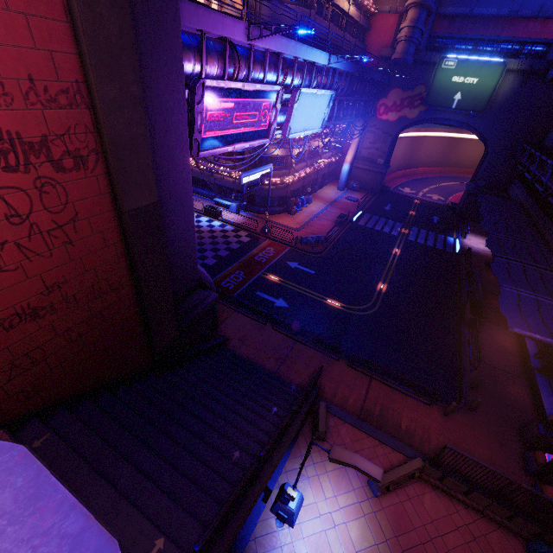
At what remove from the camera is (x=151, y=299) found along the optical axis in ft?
33.2

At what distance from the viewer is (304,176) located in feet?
124

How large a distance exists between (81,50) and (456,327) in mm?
25418

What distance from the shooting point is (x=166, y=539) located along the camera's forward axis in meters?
6.19

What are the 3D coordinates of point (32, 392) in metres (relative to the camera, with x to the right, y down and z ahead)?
(-6.86, 3.27, 7.77)

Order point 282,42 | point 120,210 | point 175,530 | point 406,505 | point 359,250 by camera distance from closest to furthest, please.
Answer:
point 175,530
point 120,210
point 406,505
point 282,42
point 359,250

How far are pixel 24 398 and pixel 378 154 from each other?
4872cm

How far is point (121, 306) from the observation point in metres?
9.42

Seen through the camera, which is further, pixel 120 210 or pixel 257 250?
pixel 257 250

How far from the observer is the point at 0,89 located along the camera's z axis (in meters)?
5.13

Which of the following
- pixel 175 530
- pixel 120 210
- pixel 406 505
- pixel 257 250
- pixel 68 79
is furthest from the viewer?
pixel 257 250

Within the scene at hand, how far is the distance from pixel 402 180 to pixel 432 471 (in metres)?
55.4

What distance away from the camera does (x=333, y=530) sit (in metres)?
10.7

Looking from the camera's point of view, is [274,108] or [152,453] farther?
[274,108]

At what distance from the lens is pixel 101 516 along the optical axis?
21.0 feet

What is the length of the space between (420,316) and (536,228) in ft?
45.5

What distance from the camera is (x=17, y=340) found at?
695 centimetres

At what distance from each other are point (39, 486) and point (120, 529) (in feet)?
19.1

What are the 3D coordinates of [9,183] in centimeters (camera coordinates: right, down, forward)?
(-553, -192, 571)

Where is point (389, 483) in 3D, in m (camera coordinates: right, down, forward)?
(4.74, 8.69, 11.62)

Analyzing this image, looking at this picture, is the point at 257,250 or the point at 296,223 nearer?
the point at 257,250

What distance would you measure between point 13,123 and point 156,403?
932 cm

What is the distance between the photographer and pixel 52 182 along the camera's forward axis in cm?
638
